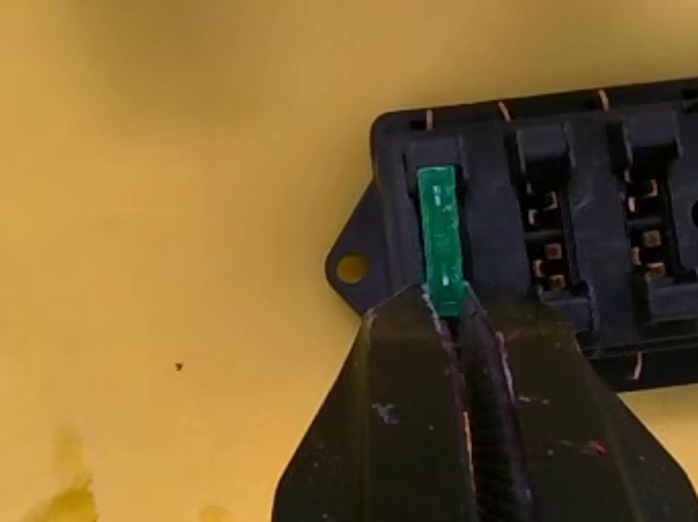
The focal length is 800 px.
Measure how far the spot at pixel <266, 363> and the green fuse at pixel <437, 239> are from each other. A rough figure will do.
Approximately 42 millimetres
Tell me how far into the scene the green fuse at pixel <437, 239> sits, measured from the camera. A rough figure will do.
Approximately 106 millimetres
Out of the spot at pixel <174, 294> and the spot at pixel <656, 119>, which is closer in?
The spot at pixel <656, 119>
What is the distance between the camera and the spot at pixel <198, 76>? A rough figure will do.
Approximately 138 millimetres
